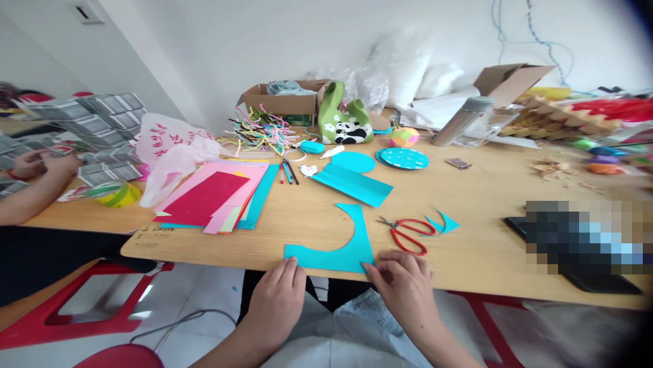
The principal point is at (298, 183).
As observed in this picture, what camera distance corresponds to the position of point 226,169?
0.544m

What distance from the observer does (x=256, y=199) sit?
442mm

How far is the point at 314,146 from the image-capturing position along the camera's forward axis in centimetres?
59.5

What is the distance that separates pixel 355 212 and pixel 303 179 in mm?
194

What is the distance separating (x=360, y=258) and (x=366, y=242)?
44 mm

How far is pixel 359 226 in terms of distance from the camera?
0.369 meters

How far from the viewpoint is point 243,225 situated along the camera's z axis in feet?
1.245

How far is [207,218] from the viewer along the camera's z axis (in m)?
0.406

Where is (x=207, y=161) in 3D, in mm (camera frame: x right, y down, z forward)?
(-330, -104, 580)

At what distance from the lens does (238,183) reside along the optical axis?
48.6cm

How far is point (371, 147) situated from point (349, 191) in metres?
0.321

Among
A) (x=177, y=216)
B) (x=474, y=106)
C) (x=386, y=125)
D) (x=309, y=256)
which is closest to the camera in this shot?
(x=309, y=256)

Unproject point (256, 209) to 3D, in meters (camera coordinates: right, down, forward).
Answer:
(-0.108, 0.091, 0.415)

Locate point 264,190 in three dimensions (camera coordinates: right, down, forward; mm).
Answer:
(-98, 28, 469)

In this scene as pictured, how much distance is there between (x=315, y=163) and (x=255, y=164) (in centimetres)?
20.9

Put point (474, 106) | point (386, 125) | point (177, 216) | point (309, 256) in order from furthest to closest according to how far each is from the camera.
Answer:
point (386, 125) → point (474, 106) → point (177, 216) → point (309, 256)

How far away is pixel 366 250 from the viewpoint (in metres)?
0.324

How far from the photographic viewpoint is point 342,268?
0.988 feet

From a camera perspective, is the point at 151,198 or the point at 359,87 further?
the point at 359,87

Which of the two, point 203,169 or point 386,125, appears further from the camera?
point 386,125

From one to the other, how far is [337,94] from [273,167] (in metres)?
0.436

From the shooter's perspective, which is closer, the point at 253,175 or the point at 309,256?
the point at 309,256

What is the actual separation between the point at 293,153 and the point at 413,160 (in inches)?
16.10
